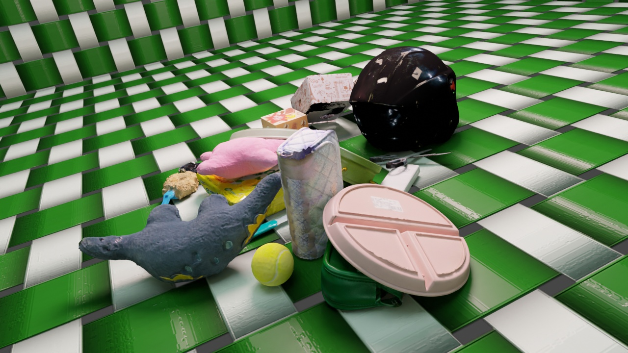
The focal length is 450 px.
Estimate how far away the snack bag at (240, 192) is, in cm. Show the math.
Edge pixels: (206, 191), (281, 188)
Real span ≈ 15.7 cm
Span in pixels = √((281 - 206)² + (191 - 188)²) = 75 px
Distance from the camera = focal length × real span / span in pixels = 450 × 15.7 / 75 = 94.2 cm
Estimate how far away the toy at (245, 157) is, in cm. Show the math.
Edge pixels: (200, 157), (277, 157)
Real span ≈ 15.5 cm
Span in pixels = 277 - 200 = 77 px
Distance from the camera = focal length × real span / span in pixels = 450 × 15.5 / 77 = 90.6 cm
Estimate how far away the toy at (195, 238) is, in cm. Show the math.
Edge pixels: (79, 247), (278, 191)
Real span ≈ 33.8 cm
Span in pixels = √((278 - 79)² + (247 - 191)²) = 207 px
Distance from the camera = focal length × real span / span in pixels = 450 × 33.8 / 207 = 73.5 cm
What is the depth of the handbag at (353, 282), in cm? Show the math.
Edge pixels: (324, 250), (401, 304)
Real span ≈ 13.6 cm
Span in pixels = √((401 - 324)² + (304 - 250)²) = 94 px
Distance from the camera = focal length × real span / span in pixels = 450 × 13.6 / 94 = 65.1 cm
